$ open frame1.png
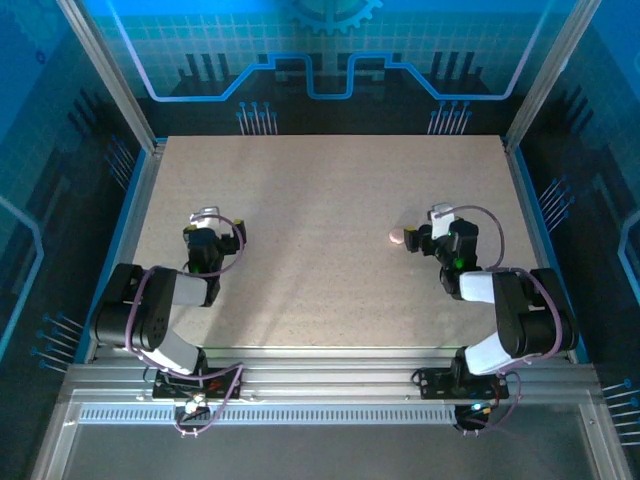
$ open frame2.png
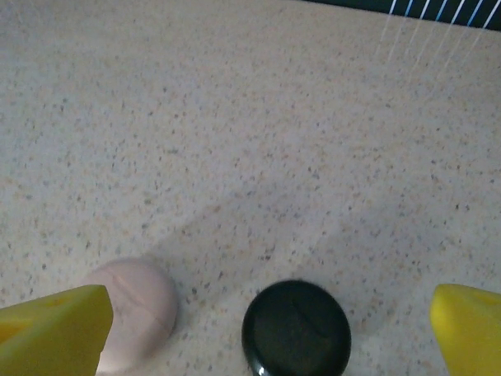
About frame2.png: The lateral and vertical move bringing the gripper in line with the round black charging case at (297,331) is 1.2 centimetres right and 4.7 centimetres down.
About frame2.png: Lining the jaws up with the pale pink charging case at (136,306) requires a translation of 5.9 centimetres left and 4.2 centimetres down.
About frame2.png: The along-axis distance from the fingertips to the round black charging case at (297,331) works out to 2.8 centimetres.
